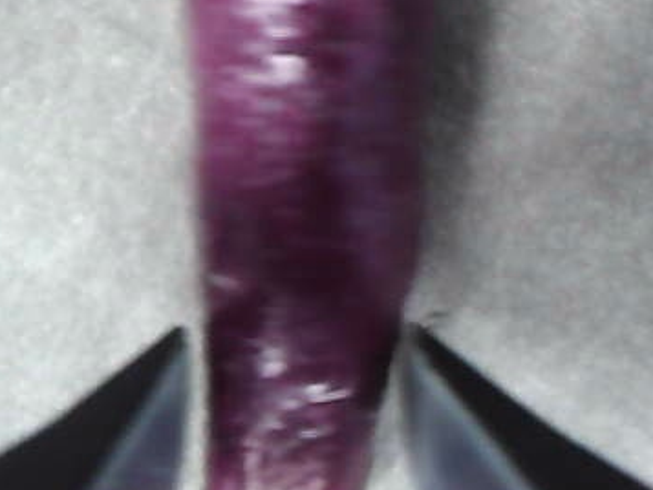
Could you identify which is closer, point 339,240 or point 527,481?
point 527,481

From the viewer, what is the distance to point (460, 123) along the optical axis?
140mm

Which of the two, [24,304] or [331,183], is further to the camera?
[24,304]

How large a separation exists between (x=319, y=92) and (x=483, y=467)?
49mm

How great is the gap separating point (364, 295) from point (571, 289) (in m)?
0.05

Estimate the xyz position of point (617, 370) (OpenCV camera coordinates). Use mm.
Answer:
(50, 21, 146)

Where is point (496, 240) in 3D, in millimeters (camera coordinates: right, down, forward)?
(29, -1, 144)

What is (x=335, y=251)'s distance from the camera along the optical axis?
0.11m

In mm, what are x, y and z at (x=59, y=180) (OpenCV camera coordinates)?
(-50, -12, 153)

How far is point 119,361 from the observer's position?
0.16 meters

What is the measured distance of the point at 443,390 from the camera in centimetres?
10.9

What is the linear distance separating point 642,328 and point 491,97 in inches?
1.85

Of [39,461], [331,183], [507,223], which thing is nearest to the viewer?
[39,461]

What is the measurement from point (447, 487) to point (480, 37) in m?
0.07

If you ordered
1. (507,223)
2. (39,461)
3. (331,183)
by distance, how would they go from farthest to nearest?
(507,223) > (331,183) > (39,461)

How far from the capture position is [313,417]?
4.71 inches

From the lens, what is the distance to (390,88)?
0.11 m

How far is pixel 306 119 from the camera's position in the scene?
0.345 ft

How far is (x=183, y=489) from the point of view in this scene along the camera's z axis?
6.43 inches

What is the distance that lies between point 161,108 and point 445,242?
0.184ft

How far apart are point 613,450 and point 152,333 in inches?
3.36

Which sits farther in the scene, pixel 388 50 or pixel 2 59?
pixel 2 59

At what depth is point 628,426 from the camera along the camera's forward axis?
0.15 meters
